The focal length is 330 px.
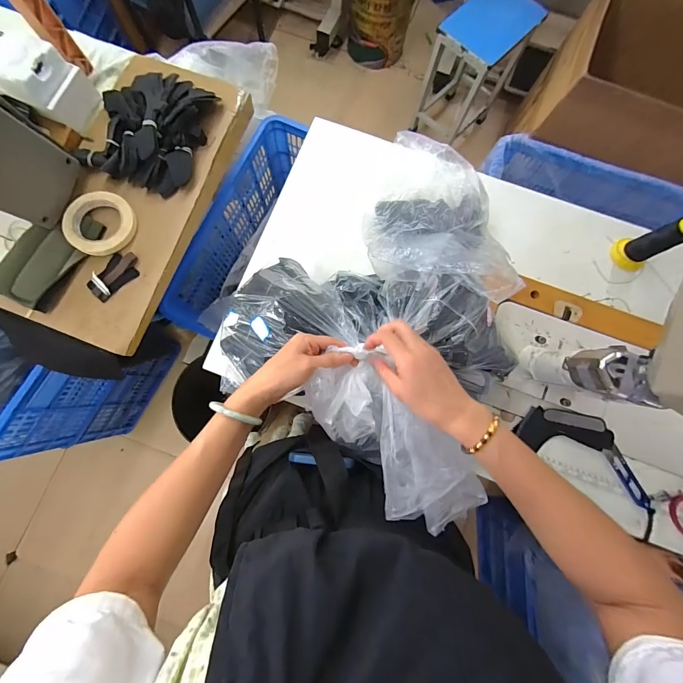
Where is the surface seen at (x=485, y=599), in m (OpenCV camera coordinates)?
(0.093, 0.167, 0.229)

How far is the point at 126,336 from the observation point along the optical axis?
529 mm

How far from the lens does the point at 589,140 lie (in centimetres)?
110.0

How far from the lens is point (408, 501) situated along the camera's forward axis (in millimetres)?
348

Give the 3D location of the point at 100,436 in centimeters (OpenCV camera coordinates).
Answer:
(-77.5, 29.9, 104.3)

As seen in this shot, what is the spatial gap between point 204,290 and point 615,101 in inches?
52.61

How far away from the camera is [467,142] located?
1567 mm

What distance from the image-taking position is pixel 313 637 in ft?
0.62

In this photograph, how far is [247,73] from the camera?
2.667 feet

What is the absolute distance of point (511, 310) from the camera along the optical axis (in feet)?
1.90

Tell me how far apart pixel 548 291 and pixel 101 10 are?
5.547 ft

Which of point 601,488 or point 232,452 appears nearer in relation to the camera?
point 232,452

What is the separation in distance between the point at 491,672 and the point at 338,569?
0.09 metres

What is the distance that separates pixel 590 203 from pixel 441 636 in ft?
3.67

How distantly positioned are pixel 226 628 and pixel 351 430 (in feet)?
0.70

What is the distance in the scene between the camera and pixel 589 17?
40.64 inches

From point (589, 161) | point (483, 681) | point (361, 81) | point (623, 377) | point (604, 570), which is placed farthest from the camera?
point (361, 81)

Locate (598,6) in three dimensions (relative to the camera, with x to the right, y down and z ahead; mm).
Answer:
(777, -1022, 997)

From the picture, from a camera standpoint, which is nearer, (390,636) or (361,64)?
(390,636)

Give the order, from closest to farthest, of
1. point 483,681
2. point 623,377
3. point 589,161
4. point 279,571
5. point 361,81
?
1. point 483,681
2. point 279,571
3. point 623,377
4. point 589,161
5. point 361,81

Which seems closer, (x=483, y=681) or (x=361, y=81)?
(x=483, y=681)

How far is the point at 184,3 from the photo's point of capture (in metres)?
1.04

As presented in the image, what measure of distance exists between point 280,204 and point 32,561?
1457 mm
